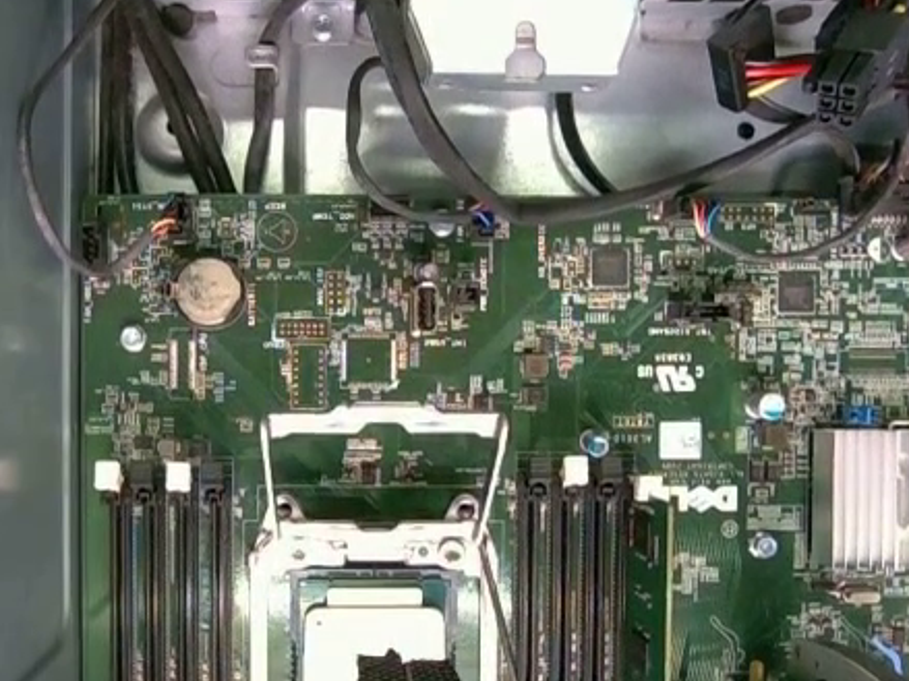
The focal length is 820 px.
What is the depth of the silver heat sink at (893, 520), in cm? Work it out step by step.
Real span ≈ 4.3 cm
Edges: (893, 429), (893, 572)
Span in pixels = 572 − 429 = 143 px
Distance from the camera = focal length × real span ÷ span in pixels = 820 × 4.3 ÷ 143 = 24.7 cm
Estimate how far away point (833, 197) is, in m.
0.265
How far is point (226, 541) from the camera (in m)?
0.251
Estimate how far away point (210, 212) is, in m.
0.252
